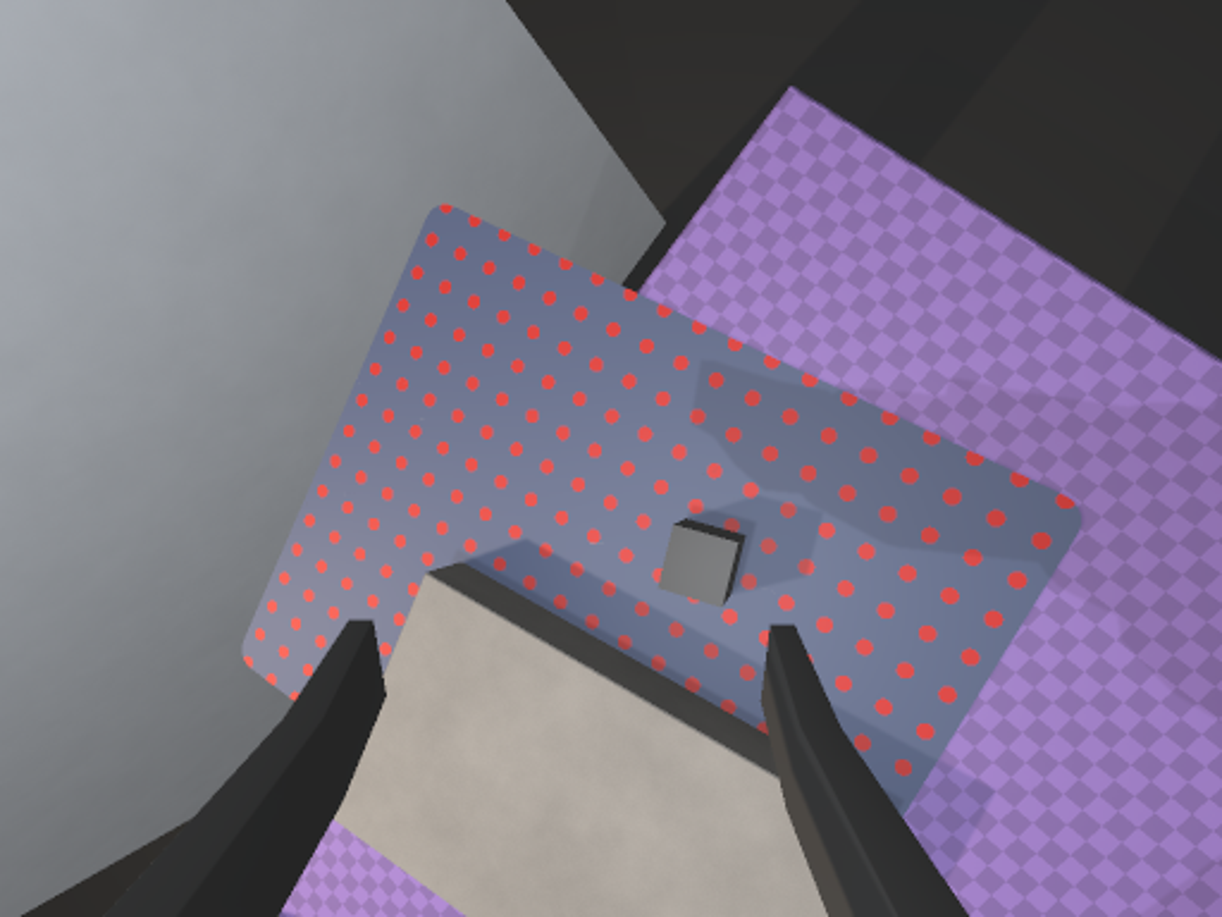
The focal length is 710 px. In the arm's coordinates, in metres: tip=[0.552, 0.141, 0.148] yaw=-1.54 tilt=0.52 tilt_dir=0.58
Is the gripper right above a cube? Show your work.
Cube: at (702, 562)
Going straight down, the gripper lands at: (716, 545)
Gap right in the picture ≈ -0.006 m
Gap up in the picture ≈ -0.009 m
Picture right, in the arm's axes = (cos(yaw), sin(yaw)) = (cos(-1.54), sin(-1.54)) = (0.031, -1.000)
Picture up, in the arm's axes = (-sin(yaw), cos(yaw)) = (1.000, 0.031)
Move = gap right * picture right + gap up * picture up = -0.006 * (0.031, -1.000) + (-0.009) * (1.000, 0.031) = (-0.009, 0.006) m
New position = tip + move = (0.552, 0.141) + (-0.009, 0.006) = (0.543, 0.147) m
Distance to move = sqrt((-0.009)^2 + 0.006^2) = 0.011 m
Lined up (within 0.02 m)? 0.011 < 0.02, so yes
